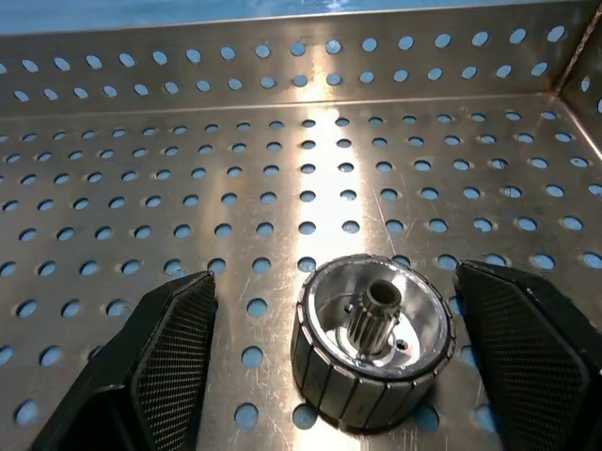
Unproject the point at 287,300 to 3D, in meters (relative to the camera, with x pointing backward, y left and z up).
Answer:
(-0.112, 0.004, -0.021)

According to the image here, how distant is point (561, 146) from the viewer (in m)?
0.149

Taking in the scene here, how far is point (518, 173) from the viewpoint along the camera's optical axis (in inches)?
5.50

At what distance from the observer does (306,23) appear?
149 millimetres

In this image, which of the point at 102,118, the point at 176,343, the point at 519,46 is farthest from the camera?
the point at 102,118

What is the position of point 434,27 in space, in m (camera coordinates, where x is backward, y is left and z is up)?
(-0.149, -0.054, 0.083)

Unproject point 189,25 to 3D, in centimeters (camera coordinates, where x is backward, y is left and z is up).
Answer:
(-15.1, 4.7, 8.5)

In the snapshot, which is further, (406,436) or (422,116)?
(422,116)

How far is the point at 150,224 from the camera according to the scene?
0.440ft

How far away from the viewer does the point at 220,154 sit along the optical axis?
15.6 centimetres

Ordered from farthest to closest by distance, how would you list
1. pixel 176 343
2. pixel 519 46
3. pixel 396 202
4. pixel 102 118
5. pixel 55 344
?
pixel 102 118 > pixel 519 46 > pixel 396 202 > pixel 55 344 > pixel 176 343

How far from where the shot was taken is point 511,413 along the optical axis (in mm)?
77

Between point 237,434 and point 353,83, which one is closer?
point 237,434

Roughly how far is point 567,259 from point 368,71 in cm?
10.9

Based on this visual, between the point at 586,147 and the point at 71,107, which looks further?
the point at 71,107

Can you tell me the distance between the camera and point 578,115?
0.156 meters

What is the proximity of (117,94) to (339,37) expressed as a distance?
0.108 m

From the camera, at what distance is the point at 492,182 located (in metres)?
0.137

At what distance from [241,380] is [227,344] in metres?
0.011

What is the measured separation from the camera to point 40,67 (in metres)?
0.167

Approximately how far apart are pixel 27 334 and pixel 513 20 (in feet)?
0.681

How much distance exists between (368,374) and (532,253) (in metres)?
0.077

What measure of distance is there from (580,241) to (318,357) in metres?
0.099
